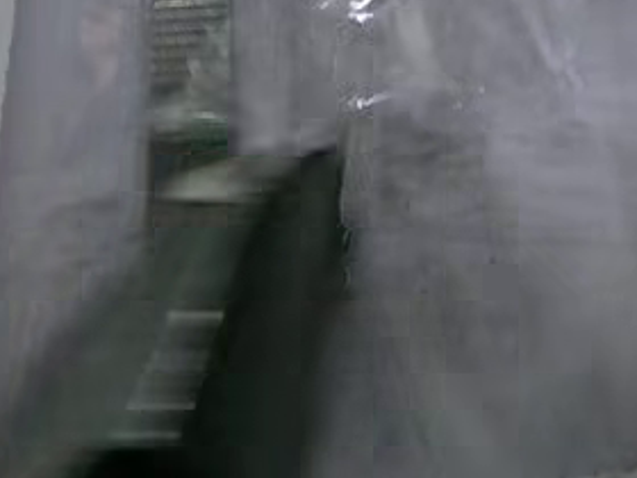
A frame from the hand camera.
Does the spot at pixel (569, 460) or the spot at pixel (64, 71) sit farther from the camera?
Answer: spot at pixel (64, 71)
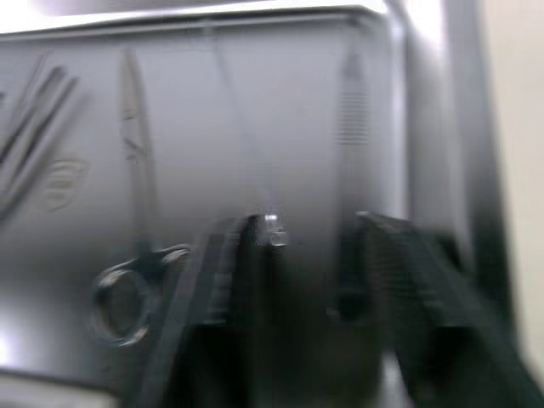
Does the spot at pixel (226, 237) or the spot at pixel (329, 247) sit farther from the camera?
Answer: spot at pixel (329, 247)
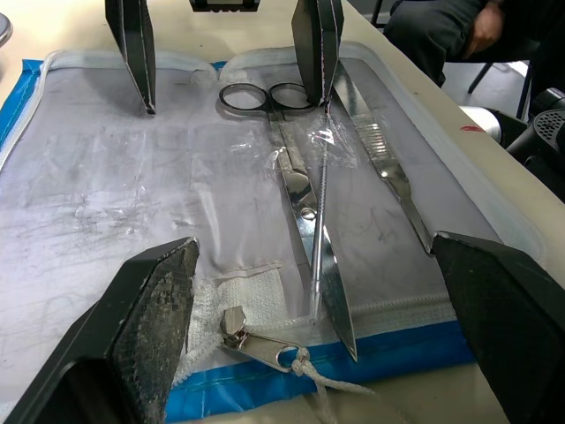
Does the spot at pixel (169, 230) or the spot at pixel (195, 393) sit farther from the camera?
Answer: spot at pixel (169, 230)
